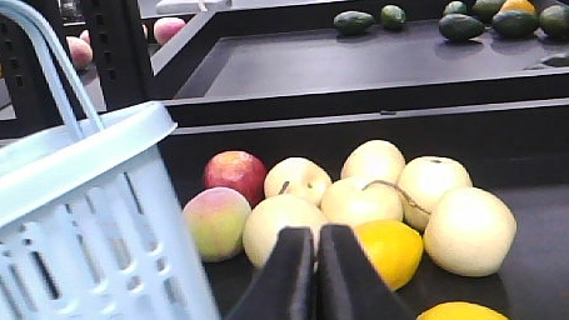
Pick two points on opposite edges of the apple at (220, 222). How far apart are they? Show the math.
Real span ≈ 7.6 cm
Endpoints: (206, 189), (235, 254)
Span in pixels = sqrt((235 - 206)^2 + (254 - 189)^2) = 71 px
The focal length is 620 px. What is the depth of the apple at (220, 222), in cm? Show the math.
Depth = focal length * real span / span in pixels = 620 * 7.6 / 71 = 66.4 cm
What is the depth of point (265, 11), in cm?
158.3
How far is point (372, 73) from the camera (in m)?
1.19
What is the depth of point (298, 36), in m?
1.53
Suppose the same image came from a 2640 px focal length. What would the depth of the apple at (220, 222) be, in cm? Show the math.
Depth = focal length * real span / span in pixels = 2640 * 7.6 / 71 = 282.6 cm
